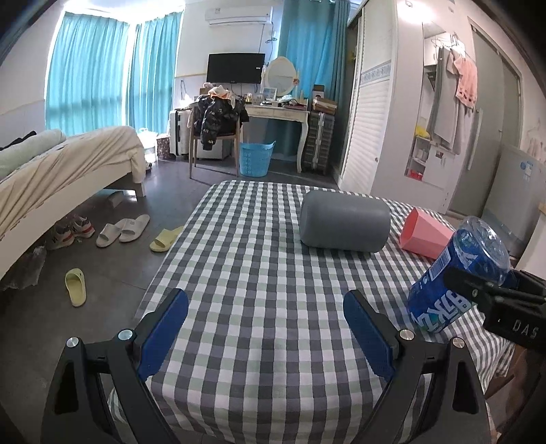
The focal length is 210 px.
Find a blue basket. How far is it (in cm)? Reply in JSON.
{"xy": [256, 159], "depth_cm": 188.3}
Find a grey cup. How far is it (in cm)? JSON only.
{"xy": [345, 222], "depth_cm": 21.8}
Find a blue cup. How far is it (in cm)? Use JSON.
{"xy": [431, 295], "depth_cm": 14.1}
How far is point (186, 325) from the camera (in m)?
0.150
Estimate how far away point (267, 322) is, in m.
0.162
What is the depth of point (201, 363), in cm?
12.4
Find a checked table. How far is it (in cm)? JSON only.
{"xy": [256, 239], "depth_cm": 25.8}
